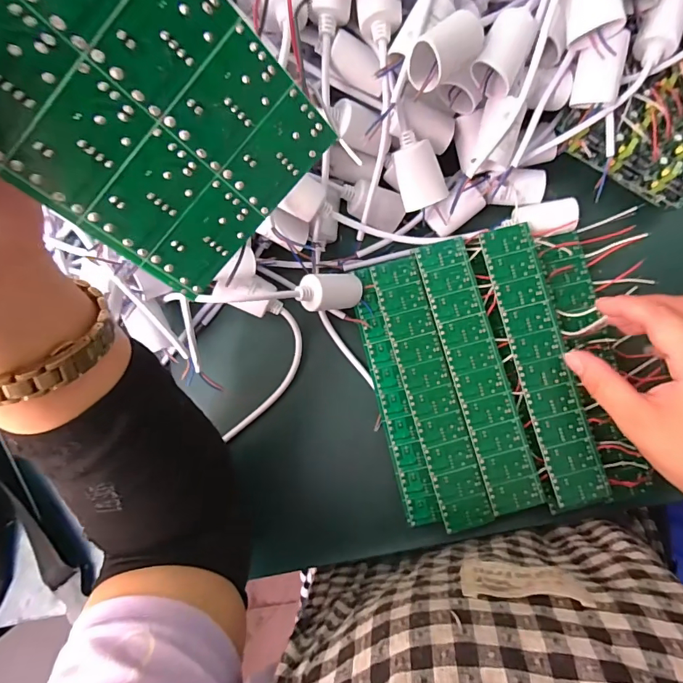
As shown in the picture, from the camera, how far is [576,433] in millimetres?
304

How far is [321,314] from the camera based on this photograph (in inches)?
13.80

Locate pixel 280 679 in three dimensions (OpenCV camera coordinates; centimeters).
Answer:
(-2.9, 16.1, 20.3)

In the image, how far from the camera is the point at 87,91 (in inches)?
4.19

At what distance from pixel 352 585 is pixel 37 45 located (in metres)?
0.334

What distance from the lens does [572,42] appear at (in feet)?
0.910

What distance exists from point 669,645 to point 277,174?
239 millimetres

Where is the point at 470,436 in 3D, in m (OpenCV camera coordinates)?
(0.093, 0.069, 0.309)

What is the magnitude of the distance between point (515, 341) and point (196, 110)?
26.2 centimetres

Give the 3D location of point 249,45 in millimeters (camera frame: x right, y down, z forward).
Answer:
(-24, -79, 114)

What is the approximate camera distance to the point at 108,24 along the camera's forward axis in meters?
0.101

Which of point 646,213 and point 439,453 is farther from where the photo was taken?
point 646,213

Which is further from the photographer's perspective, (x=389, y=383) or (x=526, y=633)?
(x=389, y=383)

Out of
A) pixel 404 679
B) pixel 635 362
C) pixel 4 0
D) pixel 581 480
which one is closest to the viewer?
pixel 4 0

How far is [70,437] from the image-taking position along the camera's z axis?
0.560 ft

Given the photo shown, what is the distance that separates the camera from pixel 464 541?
0.320 meters

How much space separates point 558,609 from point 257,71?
0.248 metres

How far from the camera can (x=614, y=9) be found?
0.260 meters

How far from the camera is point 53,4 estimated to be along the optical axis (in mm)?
96

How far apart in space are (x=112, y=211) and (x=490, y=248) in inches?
10.39

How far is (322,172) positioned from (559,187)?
0.201 metres

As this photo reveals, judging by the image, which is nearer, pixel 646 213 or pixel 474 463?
pixel 474 463

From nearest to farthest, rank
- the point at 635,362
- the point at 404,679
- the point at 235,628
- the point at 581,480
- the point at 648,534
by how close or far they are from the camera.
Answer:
the point at 404,679 < the point at 235,628 < the point at 581,480 < the point at 635,362 < the point at 648,534
